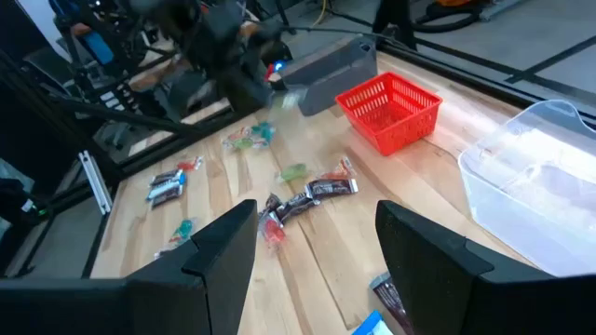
<question>The surface at <559, 132> is how far from the surface at <538, 180>? Use a full sentence.</question>
<answer>The surface at <559, 132> lies at a distance from the surface at <538, 180> of about 90 mm.</answer>
<question>i need the depth for the surface at <538, 180>
Use a full sentence.</question>
<answer>The z-distance from the camera to the surface at <538, 180> is 337 mm.</answer>
<question>How much distance lies between the surface at <265, 124> and the surface at <271, 36>, point to point? Use a full sentence.</question>
<answer>The segment joining the surface at <265, 124> and the surface at <271, 36> has a length of 250 mm.</answer>
<question>Depth reading at the surface at <538, 257>? Use a full sentence.</question>
<answer>Relative to the camera, the surface at <538, 257> sits at a depth of 272 mm.</answer>
